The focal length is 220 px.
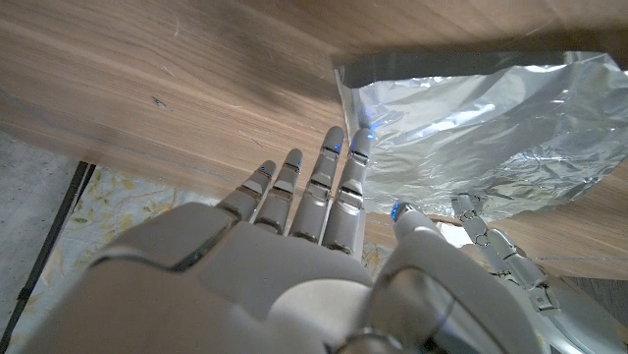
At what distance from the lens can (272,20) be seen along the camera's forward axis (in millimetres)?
141

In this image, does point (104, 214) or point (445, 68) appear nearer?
point (445, 68)

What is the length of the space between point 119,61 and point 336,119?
0.695 ft

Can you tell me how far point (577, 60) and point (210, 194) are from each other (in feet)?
2.291

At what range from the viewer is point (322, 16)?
132 mm

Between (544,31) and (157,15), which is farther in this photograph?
(157,15)

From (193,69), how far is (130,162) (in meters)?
0.469

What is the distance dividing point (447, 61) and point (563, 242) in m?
0.452

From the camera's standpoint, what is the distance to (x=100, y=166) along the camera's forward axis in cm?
62.1

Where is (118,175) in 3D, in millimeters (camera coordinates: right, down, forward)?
(-585, -25, 638)

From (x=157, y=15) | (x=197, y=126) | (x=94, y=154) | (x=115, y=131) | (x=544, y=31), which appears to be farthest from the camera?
(x=94, y=154)

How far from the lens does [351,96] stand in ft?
0.560

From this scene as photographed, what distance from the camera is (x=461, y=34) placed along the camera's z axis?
0.409ft

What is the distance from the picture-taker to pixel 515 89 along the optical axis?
13.7 cm

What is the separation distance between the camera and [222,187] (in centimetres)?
54.0

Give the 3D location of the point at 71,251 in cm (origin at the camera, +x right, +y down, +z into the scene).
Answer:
(-65.3, 16.2, 57.7)

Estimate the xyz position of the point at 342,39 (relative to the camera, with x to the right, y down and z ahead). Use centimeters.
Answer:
(1.6, -8.7, 14.2)

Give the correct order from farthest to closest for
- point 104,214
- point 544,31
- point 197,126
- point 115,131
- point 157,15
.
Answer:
point 104,214, point 115,131, point 197,126, point 157,15, point 544,31

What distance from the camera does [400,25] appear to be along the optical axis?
5.01 inches

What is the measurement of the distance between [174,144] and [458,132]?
39.5 centimetres

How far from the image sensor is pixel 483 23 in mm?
117

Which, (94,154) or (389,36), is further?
(94,154)

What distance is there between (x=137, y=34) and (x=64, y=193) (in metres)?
0.761
